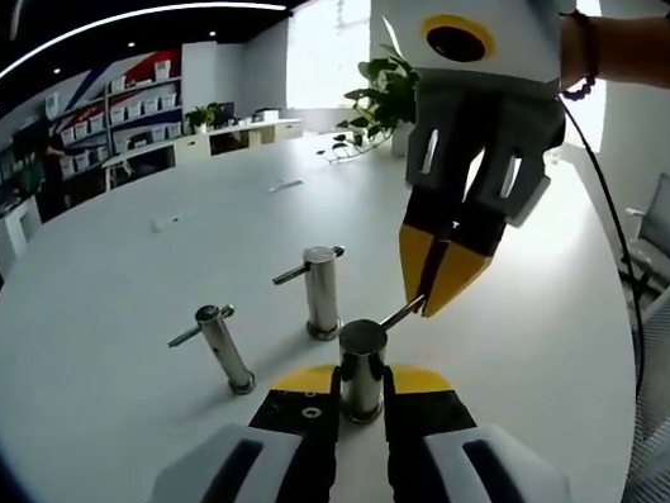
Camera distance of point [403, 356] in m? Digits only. 0.17
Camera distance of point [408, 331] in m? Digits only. 0.19
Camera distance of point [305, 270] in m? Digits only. 0.15
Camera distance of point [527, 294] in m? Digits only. 0.21
